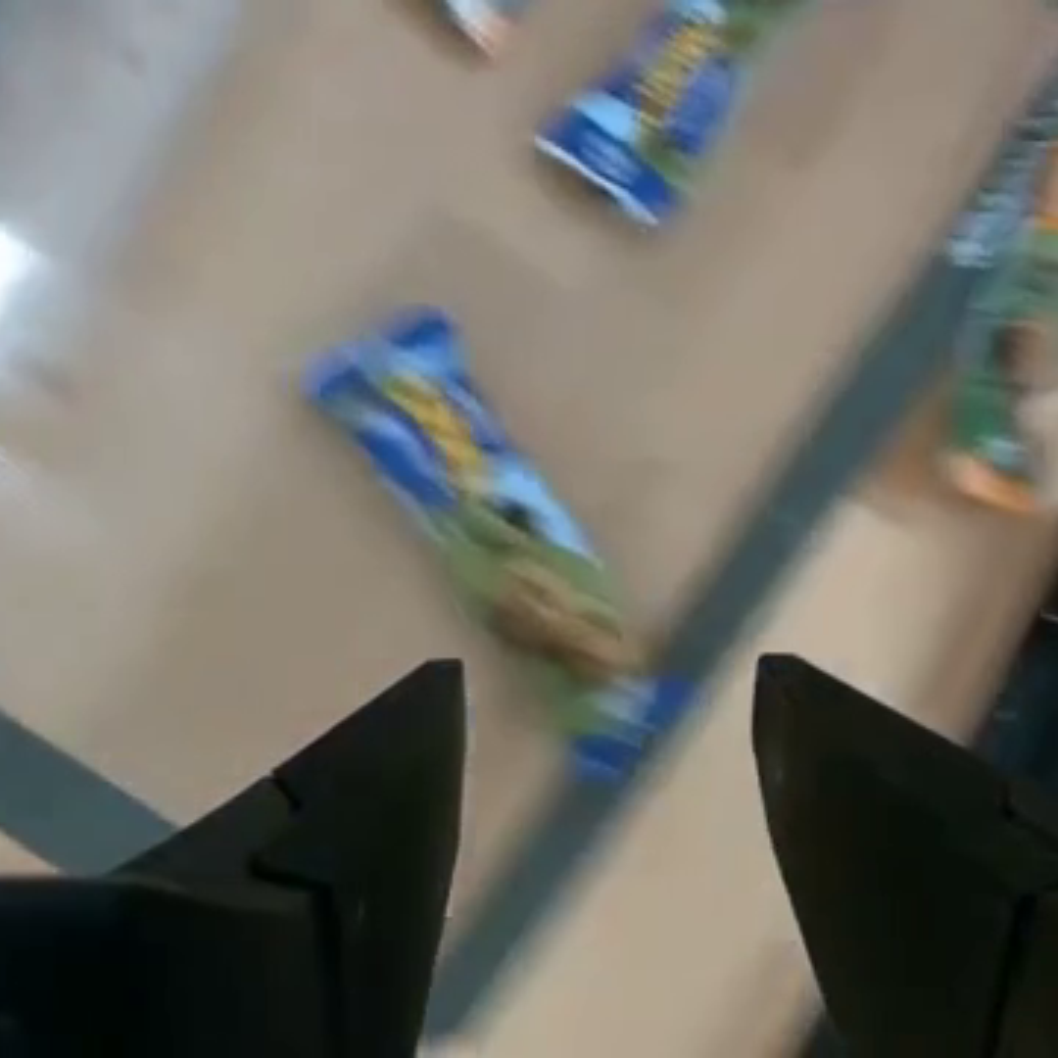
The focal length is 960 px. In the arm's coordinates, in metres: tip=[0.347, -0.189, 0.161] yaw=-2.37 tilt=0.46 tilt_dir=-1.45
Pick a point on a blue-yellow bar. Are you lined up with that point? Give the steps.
Blue-yellow bar: pixel (486, 553)
Going straight down, the gripper lands at: (396, 612)
Gap right in the picture ≈ 0.022 m
Gap up in the picture ≈ 0.017 m
Picture right, in the arm's axes = (cos(yaw), sin(yaw)) = (cos(-2.37), sin(-2.37)) = (-0.717, -0.697)
Picture up, in the arm's axes = (-sin(yaw), cos(yaw)) = (0.697, -0.717)
Move = gap right × picture right + gap up × picture up = 0.022 × (-0.717, -0.697) + 0.017 × (0.697, -0.717) = (-0.004, -0.028) m
Goal = tip + move = (0.347, -0.189) + (-0.004, -0.028) = (0.343, -0.217) m
Distance to move = √((-0.004)² + (-0.028)²) = 0.028 m
Lined up (within 0.02 m)? 0.028 ≥ 0.02, so no
